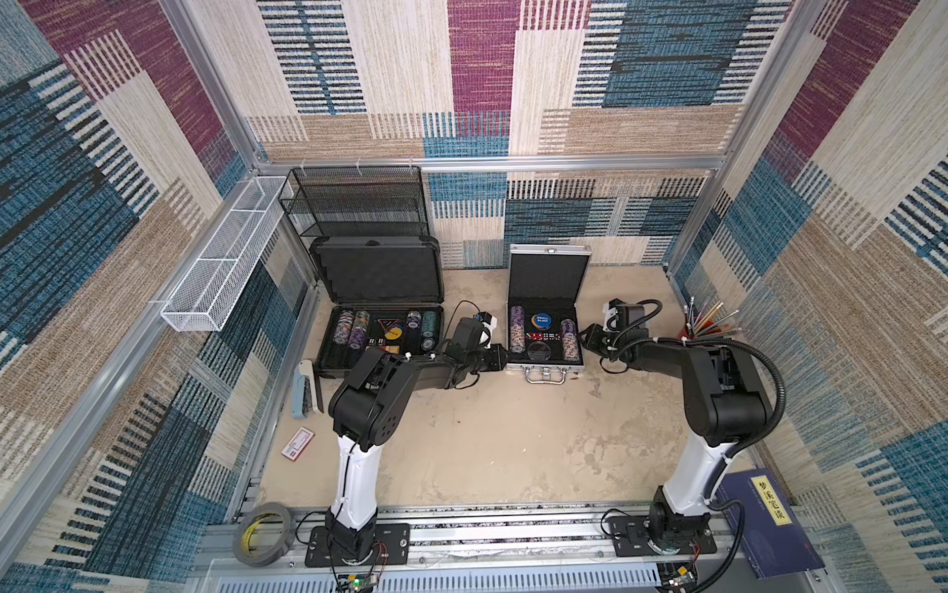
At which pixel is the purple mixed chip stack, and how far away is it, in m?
(357, 336), 1.021 m
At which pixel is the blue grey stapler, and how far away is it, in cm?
(304, 388), 93.9 cm
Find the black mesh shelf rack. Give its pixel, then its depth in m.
(335, 201), 1.055 m
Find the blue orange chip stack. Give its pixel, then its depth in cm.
(340, 336), 102.2 cm
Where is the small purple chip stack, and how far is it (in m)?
(413, 320), 1.058 m
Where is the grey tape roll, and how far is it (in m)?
(282, 511), 0.771 m
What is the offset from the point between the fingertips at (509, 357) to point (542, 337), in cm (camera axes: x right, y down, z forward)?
9.5, -4.9, 4.8
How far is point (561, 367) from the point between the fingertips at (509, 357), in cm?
13.5
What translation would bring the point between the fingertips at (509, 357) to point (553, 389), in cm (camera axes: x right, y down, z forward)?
11.0, 7.8, -2.6
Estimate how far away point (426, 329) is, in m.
1.040
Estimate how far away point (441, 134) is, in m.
0.911
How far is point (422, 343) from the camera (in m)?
1.027
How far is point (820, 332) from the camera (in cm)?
72.7
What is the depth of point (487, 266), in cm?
126.2
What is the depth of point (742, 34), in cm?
76.4
